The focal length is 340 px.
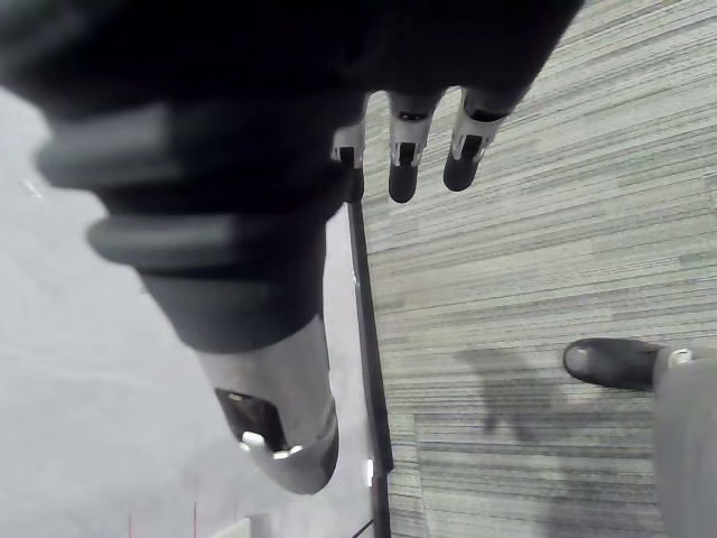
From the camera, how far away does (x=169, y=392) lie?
0.346 metres

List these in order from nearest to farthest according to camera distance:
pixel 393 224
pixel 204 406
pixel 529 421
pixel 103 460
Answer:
pixel 103 460
pixel 204 406
pixel 529 421
pixel 393 224

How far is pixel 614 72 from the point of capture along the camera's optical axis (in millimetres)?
625

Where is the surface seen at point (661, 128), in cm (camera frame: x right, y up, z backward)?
(53.4, 26.0, -56.9)

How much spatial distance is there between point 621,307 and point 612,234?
0.124m

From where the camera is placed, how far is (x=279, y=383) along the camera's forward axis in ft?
0.225

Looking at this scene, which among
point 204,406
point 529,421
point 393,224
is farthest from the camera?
point 393,224

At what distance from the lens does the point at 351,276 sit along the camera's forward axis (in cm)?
77.1

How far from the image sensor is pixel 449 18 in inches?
2.30

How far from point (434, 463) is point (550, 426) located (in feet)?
0.702

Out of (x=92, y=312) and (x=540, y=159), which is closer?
(x=92, y=312)

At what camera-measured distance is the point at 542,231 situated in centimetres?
62.4

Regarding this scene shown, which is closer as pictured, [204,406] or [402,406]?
[204,406]

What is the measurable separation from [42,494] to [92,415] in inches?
2.40

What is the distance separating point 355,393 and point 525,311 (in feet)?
1.167

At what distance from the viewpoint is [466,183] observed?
180 millimetres

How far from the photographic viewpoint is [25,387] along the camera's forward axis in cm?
24.9

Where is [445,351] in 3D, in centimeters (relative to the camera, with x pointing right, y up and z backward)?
(18.9, -13.9, -66.2)

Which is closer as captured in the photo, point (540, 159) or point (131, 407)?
point (131, 407)

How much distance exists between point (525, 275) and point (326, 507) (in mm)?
517

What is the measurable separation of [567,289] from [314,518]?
54.8 centimetres

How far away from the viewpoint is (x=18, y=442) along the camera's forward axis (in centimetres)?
23.8

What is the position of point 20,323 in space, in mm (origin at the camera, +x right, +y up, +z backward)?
(-251, -33, -256)
